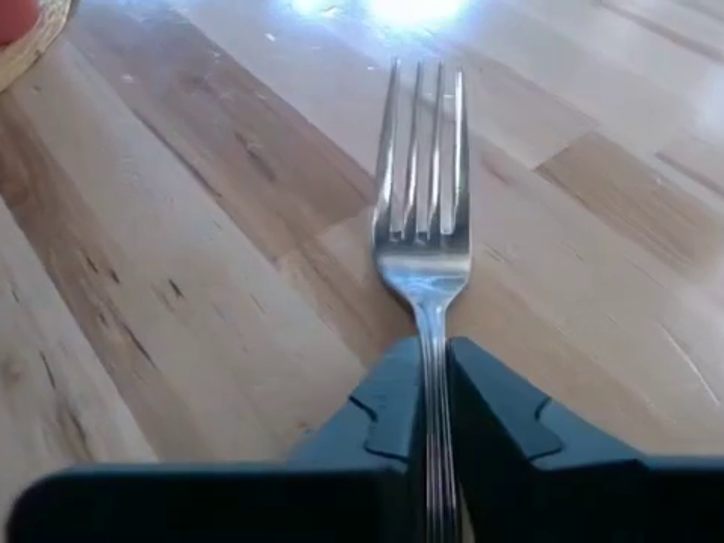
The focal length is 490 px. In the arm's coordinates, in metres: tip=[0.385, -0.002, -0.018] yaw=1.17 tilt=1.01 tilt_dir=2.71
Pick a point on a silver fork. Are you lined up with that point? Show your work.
Silver fork: at (423, 269)
Where the gripper would land if lowered vertically: (439, 357)
Error right in the image: about -0.003 m
Error up in the image: about 0.023 m
Image right, in the arm's axes = (cos(yaw), sin(yaw)) = (cos(1.17), sin(1.17)) = (0.390, 0.921)
Image up, in the arm's axes = (-sin(yaw), cos(yaw)) = (-0.921, 0.390)
Move = error right * image right + error up * image up = -0.003 * (0.390, 0.921) + 0.023 * (-0.921, 0.390) = (-0.022, 0.006) m
Goal = tip + move = (0.385, -0.002) + (-0.022, 0.006) = (0.363, 0.004) m
Distance to move = sqrt((-0.022)^2 + 0.006^2) = 0.023 m
Lined up (within 0.02 m)? 0.023 >= 0.02, so no
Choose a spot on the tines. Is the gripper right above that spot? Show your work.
Tines: at (423, 211)
Where the gripper would land if lowered vertically: (439, 357)
Error right in the image: about -0.002 m
Error up in the image: about 0.044 m
Image right, in the arm's axes = (cos(yaw), sin(yaw)) = (cos(1.17), sin(1.17)) = (0.390, 0.921)
Image up, in the arm's axes = (-sin(yaw), cos(yaw)) = (-0.921, 0.390)
Move = error right * image right + error up * image up = -0.002 * (0.390, 0.921) + 0.044 * (-0.921, 0.390) = (-0.041, 0.015) m
Goal = tip + move = (0.385, -0.002) + (-0.041, 0.015) = (0.344, 0.013) m
Distance to move = sqrt((-0.041)^2 + 0.015^2) = 0.044 m
Lined up (within 0.02 m)? 0.044 >= 0.02, so no
